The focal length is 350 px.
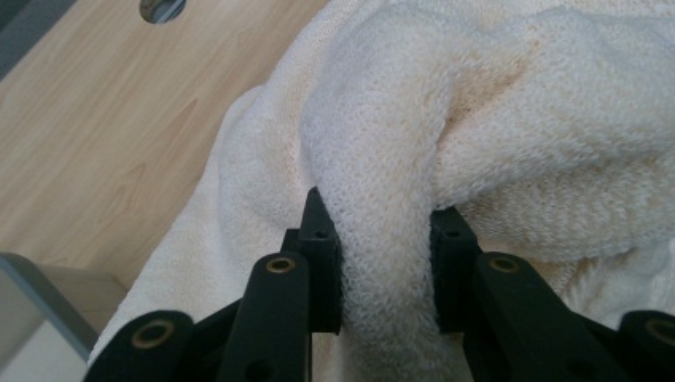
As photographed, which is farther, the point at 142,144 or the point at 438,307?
the point at 142,144

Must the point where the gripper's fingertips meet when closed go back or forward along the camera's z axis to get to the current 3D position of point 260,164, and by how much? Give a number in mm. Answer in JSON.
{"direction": "forward", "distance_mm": 25}

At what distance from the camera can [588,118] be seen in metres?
0.078

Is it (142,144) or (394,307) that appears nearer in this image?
(394,307)

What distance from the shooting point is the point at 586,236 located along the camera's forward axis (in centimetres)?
9.3

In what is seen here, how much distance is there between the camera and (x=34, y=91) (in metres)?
0.330

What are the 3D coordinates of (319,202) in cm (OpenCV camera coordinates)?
(-0.5, 0.3, 9.6)

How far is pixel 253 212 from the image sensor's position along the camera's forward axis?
144 millimetres

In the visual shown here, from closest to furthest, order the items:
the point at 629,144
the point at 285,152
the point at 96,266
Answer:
the point at 629,144, the point at 285,152, the point at 96,266

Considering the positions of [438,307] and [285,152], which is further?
[285,152]

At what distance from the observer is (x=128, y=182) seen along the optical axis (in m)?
0.295

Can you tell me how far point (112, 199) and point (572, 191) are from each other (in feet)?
1.066

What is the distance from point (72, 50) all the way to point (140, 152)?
0.142 m

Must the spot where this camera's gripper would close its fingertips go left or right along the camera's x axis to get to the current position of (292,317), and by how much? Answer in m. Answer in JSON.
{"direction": "left", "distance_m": 0.017}

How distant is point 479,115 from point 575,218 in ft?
0.127

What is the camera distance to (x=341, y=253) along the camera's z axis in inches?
3.31

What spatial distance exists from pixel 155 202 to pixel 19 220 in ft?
0.407

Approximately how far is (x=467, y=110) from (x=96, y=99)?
35.3cm

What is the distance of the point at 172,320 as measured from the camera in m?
0.061

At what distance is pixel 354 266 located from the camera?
8.3cm

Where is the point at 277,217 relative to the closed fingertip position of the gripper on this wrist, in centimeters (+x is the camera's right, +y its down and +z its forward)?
(-3.3, 0.3, 2.2)

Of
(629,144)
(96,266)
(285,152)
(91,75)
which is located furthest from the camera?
(91,75)

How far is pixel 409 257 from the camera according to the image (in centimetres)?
8.1

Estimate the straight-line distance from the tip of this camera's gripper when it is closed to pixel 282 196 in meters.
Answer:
0.036

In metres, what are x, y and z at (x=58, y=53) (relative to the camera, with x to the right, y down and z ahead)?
(-0.276, -0.136, 0.338)

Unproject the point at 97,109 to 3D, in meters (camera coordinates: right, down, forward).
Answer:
(-0.222, -0.076, 0.317)

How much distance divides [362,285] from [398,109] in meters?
0.043
